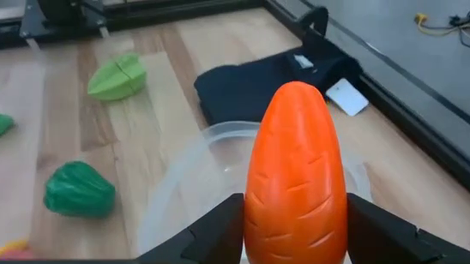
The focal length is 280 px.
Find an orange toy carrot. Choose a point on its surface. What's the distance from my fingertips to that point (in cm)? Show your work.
Where the fingertips would meet: pixel (294, 203), depth ≈ 10.9 cm
Orange toy carrot: pixel (296, 189), depth ≈ 9.6 cm
Forward = object depth − fingertip depth = 9.6 − 10.9 = -1.3 cm
Right of the fingertips ≈ -0.1 cm
Down from the fingertips ≈ -0.7 cm
Distance = √(forward² + right² + down²) = √((-1.3)² + (-0.1)² + (-0.7)²) = 1.5 cm
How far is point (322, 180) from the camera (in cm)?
9.7
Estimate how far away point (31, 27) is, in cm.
44.8
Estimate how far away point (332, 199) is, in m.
0.096
